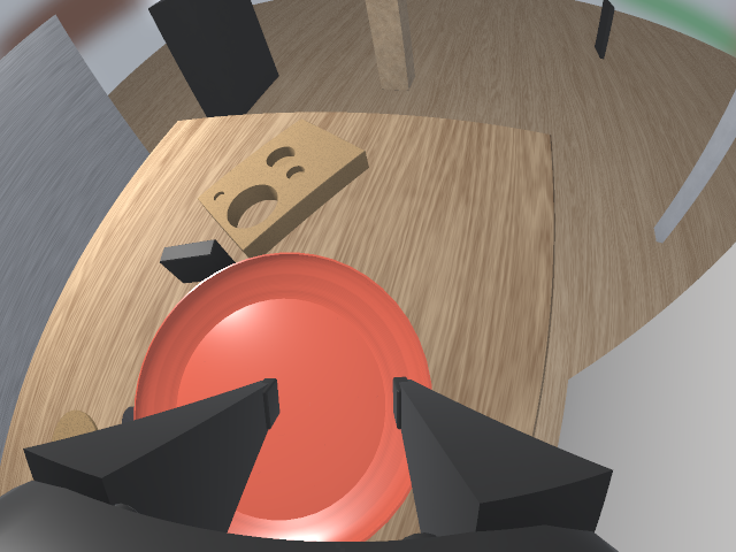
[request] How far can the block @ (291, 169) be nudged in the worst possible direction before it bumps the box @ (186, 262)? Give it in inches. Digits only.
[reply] 0.4
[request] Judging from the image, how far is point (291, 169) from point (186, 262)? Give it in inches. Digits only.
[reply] 5.0
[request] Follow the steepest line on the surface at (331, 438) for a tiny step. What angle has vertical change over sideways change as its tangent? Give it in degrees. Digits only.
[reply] 0
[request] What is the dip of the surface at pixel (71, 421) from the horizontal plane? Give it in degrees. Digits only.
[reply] 0
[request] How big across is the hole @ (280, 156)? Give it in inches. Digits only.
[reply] 1.2
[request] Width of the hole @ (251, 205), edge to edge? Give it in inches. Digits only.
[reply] 2.0
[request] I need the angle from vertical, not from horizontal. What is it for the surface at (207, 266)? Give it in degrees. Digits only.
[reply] 0
